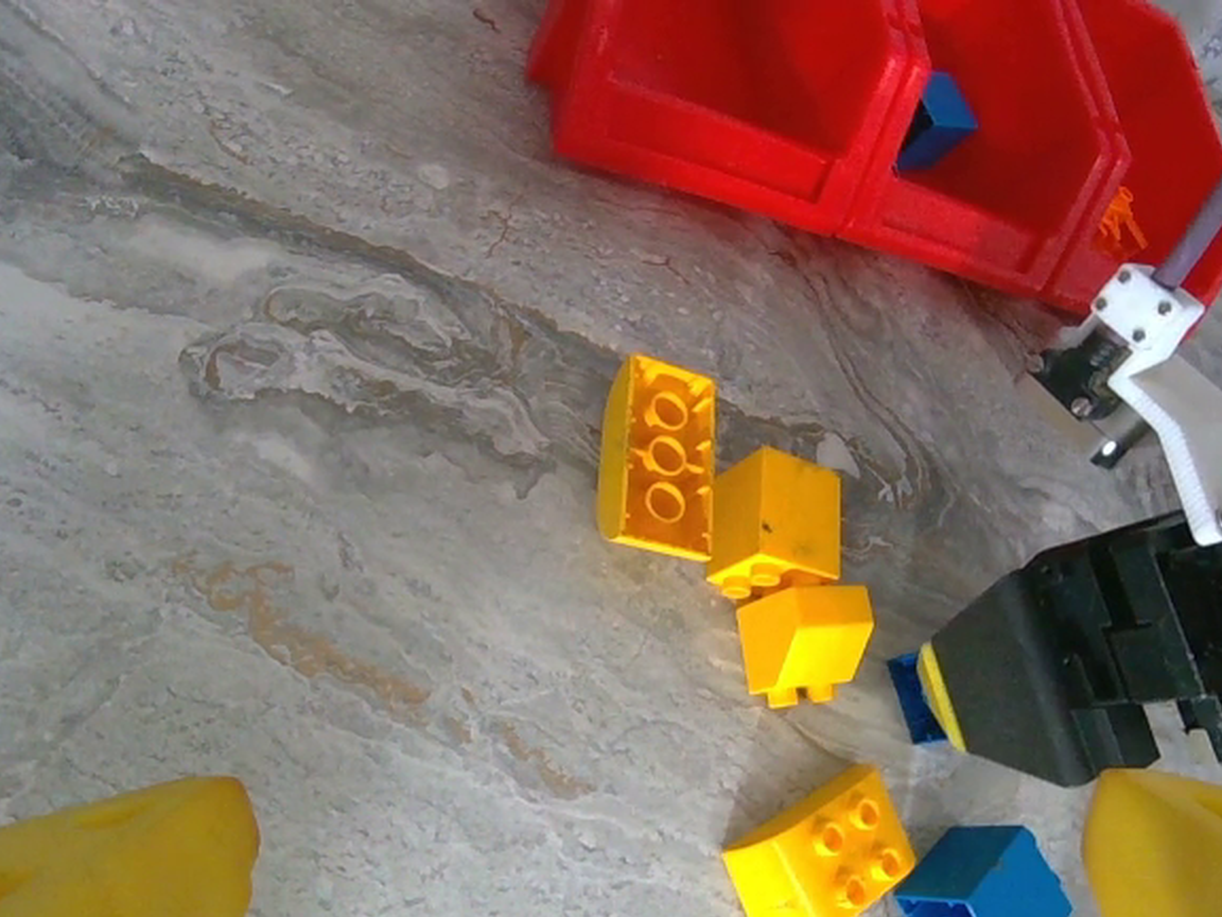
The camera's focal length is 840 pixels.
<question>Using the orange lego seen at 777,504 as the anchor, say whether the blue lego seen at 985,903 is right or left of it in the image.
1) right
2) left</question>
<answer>1</answer>
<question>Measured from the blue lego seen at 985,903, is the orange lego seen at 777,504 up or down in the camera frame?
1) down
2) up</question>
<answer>2</answer>
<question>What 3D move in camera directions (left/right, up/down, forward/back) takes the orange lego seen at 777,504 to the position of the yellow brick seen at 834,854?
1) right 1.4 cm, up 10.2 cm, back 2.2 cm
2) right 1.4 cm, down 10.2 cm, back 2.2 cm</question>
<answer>2</answer>
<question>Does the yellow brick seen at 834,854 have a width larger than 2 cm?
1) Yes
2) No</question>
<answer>1</answer>
